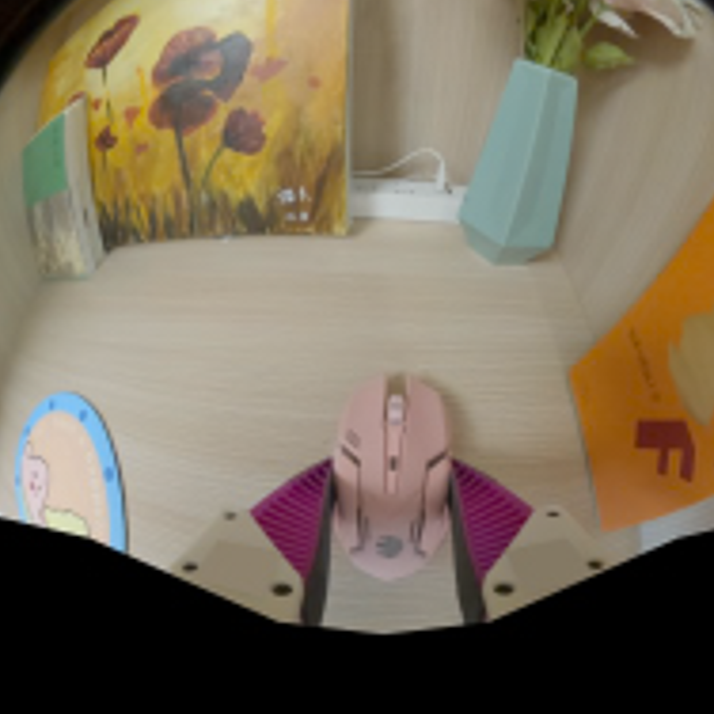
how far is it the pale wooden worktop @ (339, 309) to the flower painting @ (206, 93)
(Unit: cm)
A string stretched from the pale wooden worktop @ (339, 309) to the flower painting @ (206, 93) would measure 24.5 centimeters.

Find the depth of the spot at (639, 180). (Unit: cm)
The scene depth at the spot at (639, 180) is 15.6 centimeters.

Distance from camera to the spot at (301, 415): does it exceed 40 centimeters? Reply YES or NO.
NO

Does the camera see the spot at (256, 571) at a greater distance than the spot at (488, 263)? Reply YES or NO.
NO

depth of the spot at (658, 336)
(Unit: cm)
By my estimate, the spot at (658, 336) is 12.9 centimeters from the camera.

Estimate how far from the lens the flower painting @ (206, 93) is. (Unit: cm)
The picture puts the flower painting @ (206, 93) at a depth of 20.4 centimeters.

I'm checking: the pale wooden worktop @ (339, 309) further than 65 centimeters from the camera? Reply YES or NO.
NO

